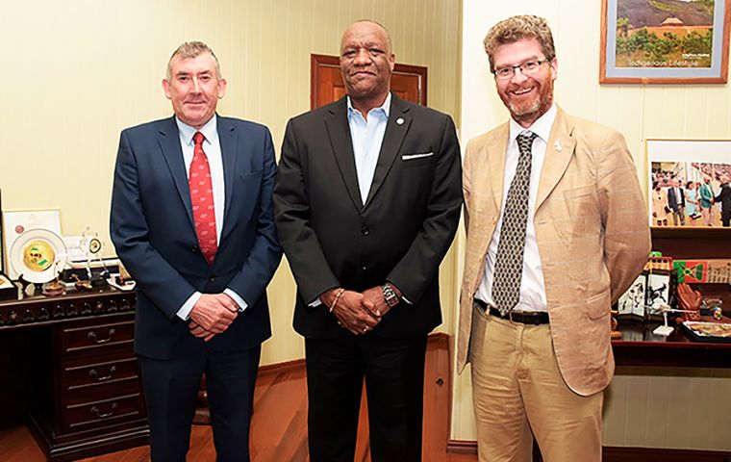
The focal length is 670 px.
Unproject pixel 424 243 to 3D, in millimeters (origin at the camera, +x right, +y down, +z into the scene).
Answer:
(193, 39, 2182)

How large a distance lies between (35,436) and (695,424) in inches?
128

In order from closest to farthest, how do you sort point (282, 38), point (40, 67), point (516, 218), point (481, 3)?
1. point (516, 218)
2. point (481, 3)
3. point (40, 67)
4. point (282, 38)

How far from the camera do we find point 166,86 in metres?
2.28

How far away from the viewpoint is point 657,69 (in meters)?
2.91

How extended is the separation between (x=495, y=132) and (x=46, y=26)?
259cm

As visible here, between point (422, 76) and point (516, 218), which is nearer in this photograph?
point (516, 218)

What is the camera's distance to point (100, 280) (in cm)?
347

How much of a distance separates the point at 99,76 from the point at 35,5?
1.51 ft

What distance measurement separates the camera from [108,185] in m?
3.77

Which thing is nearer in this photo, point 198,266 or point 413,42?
point 198,266

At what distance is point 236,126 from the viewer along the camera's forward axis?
234cm

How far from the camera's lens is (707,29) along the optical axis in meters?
2.86

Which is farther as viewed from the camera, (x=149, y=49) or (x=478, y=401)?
(x=149, y=49)

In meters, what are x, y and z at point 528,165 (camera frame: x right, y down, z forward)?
(0.49, -0.20, 2.02)

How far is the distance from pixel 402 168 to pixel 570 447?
993 millimetres

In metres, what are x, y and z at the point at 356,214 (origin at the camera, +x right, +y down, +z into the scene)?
(-0.03, -0.05, 2.17)

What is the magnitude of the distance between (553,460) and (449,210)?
833 mm

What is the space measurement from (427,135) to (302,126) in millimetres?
429

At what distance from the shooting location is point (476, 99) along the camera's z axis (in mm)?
3035

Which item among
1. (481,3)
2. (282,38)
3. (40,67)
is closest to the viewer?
(481,3)

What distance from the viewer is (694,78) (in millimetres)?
2908

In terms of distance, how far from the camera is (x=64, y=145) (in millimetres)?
3613
